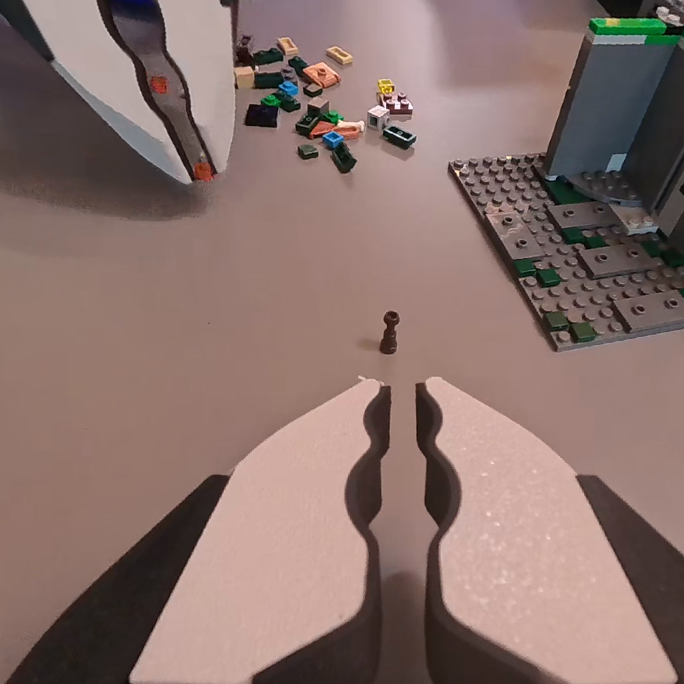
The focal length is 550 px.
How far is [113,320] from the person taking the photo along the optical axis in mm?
224

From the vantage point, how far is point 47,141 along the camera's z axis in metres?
0.302

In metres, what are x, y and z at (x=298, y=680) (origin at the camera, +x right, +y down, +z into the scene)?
(-0.005, 0.041, 0.062)

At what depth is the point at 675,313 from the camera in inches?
8.59

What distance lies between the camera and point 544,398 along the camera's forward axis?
198 mm

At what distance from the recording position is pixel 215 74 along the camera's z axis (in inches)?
9.06

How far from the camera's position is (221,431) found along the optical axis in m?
0.189

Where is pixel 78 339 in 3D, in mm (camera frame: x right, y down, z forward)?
(-94, 3, 216)

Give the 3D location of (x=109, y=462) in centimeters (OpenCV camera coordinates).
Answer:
(-7.2, 4.1, 18.2)

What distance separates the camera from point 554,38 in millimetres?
405

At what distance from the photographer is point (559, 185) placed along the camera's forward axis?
10.96 inches

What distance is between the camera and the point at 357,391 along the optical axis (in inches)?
4.70
